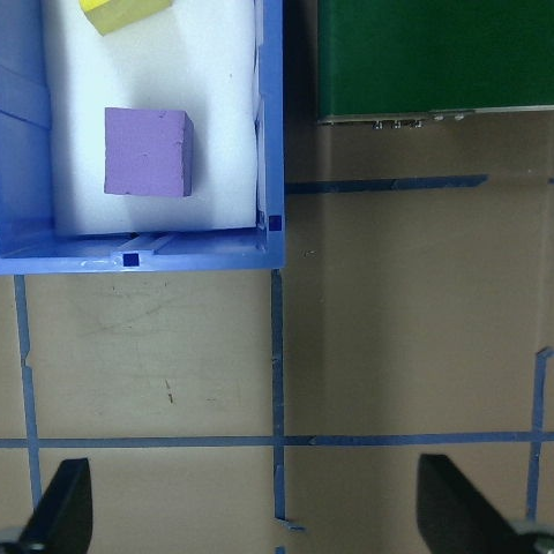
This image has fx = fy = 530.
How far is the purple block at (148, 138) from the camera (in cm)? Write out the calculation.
Real span: about 6.0 cm
Edges: (147, 195), (149, 108)
Span in the image = sqrt((149 - 147)^2 + (195 - 108)^2) = 87 px
Depth = focal length * real span / span in the image = 530 * 6.0 / 87 = 36.6 cm
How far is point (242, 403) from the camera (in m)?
0.506
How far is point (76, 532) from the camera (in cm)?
12.6
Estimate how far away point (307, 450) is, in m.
0.510
